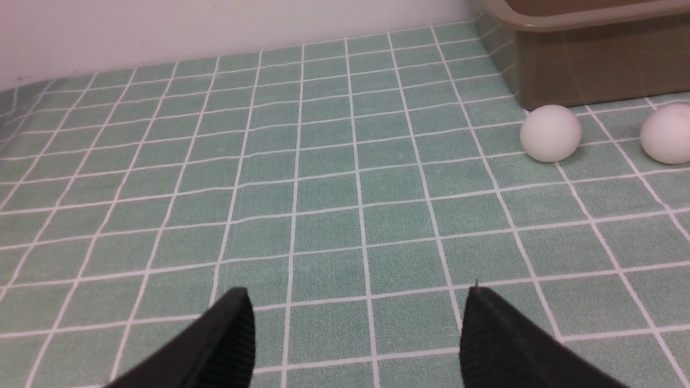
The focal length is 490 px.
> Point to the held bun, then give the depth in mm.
No held bun in view, so I can't say.
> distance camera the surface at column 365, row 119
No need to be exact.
The range from the camera to the surface at column 365, row 119 is 429 millimetres.
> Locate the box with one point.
column 593, row 70
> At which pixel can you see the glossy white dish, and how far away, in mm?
I'd need a view that shows the glossy white dish, and this one doesn't.
